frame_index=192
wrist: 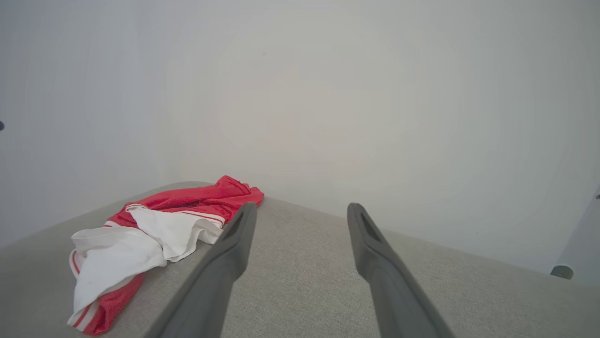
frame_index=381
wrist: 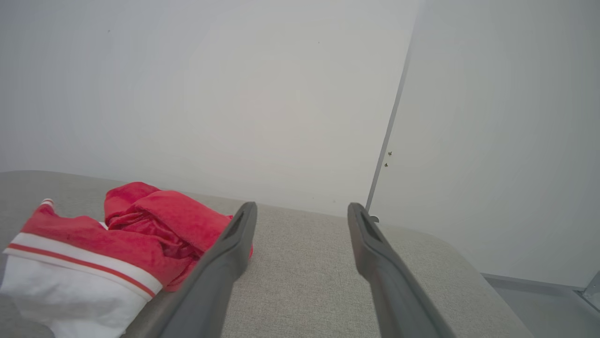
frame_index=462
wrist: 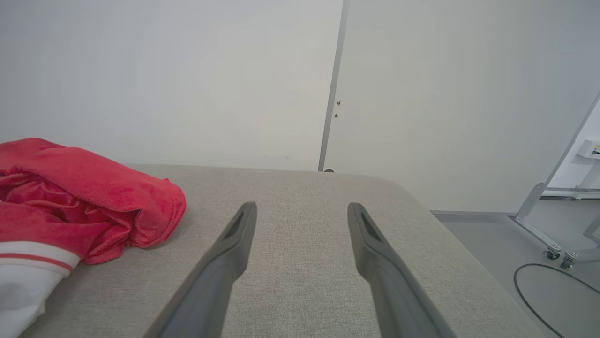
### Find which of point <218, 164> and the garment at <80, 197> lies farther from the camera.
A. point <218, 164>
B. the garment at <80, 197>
A.

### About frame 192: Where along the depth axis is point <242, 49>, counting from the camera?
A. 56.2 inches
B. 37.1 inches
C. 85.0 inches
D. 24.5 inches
D.

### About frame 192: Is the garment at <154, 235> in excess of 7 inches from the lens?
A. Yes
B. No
A.

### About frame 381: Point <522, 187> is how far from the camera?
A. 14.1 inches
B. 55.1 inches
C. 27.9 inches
C.

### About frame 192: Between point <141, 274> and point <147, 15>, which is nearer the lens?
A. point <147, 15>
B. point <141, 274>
B.

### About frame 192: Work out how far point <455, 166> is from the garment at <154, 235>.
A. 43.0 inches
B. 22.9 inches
B.

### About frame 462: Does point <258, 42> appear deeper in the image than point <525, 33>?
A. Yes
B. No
B.

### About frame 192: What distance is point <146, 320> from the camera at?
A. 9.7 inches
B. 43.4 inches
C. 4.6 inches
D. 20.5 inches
A.

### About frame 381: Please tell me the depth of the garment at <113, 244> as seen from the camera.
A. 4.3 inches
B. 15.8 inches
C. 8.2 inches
C.

